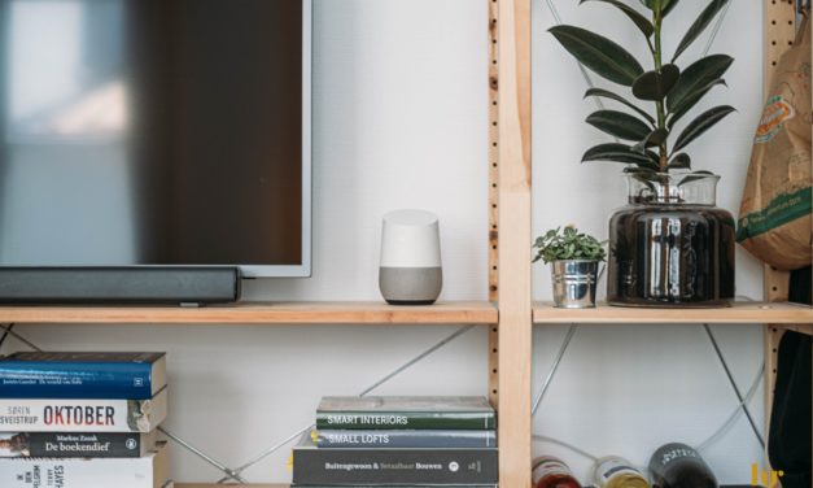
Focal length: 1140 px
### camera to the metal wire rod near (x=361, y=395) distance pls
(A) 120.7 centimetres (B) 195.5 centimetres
(B)

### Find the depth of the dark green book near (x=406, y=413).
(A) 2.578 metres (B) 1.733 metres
(B)

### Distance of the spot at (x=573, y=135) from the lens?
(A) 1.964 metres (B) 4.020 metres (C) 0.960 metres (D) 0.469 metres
(A)

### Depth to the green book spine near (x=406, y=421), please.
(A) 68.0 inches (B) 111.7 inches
(A)

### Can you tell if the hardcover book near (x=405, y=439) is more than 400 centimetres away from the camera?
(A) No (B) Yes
(A)

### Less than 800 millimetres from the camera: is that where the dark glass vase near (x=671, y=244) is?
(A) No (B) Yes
(A)

